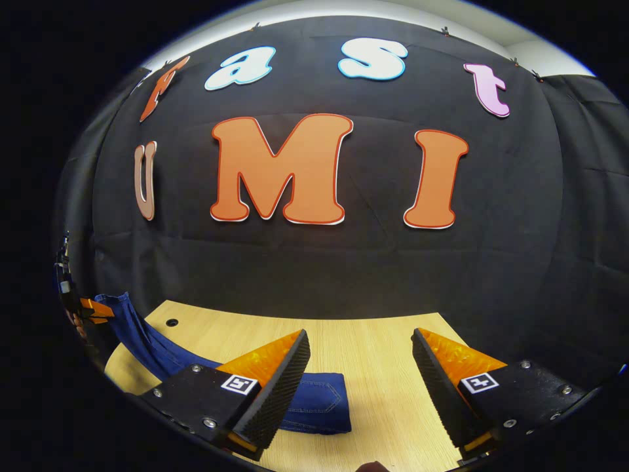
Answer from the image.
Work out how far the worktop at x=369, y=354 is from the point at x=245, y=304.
43.5cm
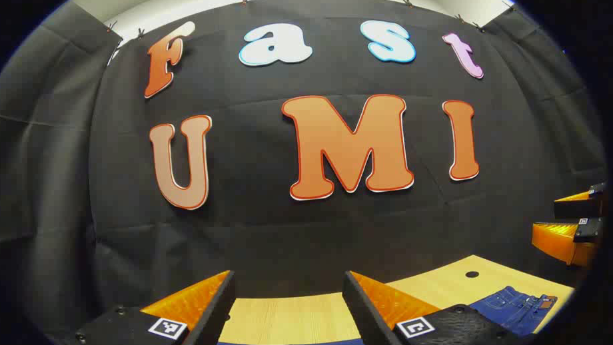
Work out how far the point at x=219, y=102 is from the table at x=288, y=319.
80.5cm
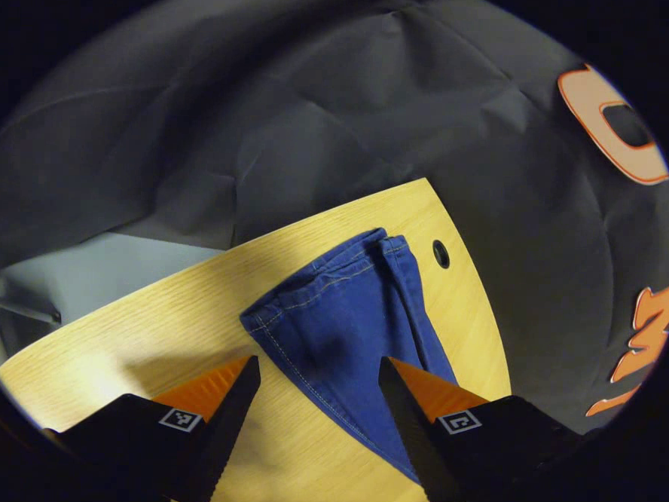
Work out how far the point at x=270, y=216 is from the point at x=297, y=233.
51.9cm
